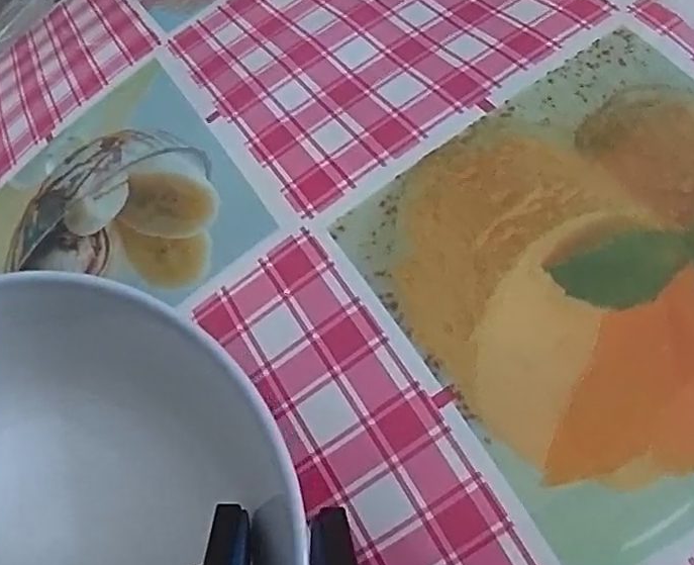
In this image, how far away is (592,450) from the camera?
0.122m

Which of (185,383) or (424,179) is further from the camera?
(424,179)

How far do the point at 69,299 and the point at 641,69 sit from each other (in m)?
0.167

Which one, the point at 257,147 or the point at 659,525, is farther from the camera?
the point at 257,147

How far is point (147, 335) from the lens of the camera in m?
0.130

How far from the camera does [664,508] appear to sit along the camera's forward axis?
0.367 feet

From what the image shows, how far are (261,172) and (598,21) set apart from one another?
118 millimetres

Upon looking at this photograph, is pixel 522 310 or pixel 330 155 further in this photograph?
pixel 330 155

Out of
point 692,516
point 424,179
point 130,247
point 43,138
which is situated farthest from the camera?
point 43,138

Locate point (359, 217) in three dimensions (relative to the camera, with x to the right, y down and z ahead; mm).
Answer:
(3, -17, 166)

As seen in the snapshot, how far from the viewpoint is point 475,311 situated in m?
0.145

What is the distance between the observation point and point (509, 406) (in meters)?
0.132

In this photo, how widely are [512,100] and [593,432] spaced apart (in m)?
0.095

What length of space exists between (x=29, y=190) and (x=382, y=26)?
0.150 metres

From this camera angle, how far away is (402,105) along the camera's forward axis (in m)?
0.181

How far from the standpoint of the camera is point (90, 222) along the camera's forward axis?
0.661 ft

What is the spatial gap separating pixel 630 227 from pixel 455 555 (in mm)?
88

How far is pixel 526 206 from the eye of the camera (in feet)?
0.503

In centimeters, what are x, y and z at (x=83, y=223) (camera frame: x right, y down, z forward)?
(-9.1, -2.2, 20.3)

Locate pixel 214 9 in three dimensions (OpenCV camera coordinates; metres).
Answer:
(-0.052, -0.116, 0.238)

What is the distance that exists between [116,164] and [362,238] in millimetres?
104

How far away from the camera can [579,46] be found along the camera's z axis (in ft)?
0.562

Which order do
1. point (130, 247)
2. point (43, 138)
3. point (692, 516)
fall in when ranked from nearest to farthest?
1. point (692, 516)
2. point (130, 247)
3. point (43, 138)
